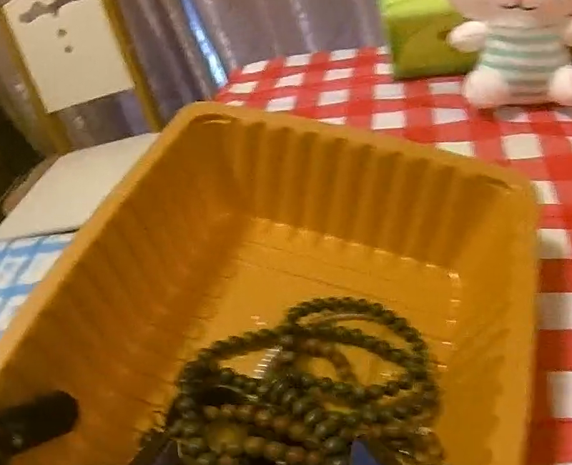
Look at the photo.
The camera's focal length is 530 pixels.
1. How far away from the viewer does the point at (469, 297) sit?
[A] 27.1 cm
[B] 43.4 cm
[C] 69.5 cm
A
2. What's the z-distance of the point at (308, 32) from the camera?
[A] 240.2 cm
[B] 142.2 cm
B
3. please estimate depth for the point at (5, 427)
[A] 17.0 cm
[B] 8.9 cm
A
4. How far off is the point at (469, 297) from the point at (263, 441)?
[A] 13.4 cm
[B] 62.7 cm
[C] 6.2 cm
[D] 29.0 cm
A
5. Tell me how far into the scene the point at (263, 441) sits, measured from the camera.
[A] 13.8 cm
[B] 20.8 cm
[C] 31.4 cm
B
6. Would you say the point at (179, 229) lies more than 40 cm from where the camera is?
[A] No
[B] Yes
A
